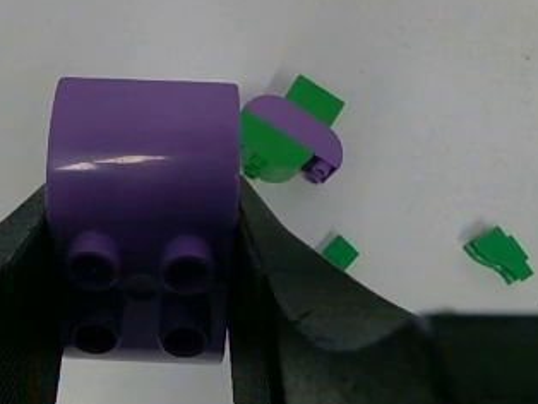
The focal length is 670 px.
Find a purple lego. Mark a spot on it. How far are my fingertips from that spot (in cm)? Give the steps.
Where the fingertips would meet: pixel (149, 185), depth ≈ 14.9 cm
Purple lego: pixel (141, 177), depth ≈ 10.7 cm
Ahead = object depth − fingertip depth = 10.7 − 14.9 = -4.2 cm
Right of the fingertips ≈ 0.0 cm
Down from the fingertips ≈ -0.6 cm
Straight-line distance = √(ahead² + right² + down²) = √((-4.2)² + 0.0² + (-0.6)²) = 4.2 cm
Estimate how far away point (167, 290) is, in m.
0.12
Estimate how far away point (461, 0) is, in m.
0.46
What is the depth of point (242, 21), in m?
0.44
